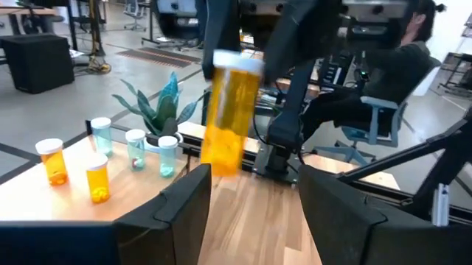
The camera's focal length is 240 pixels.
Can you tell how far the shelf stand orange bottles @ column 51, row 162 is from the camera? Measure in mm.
311 millimetres.
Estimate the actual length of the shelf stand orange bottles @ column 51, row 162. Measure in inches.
2.6 inches.
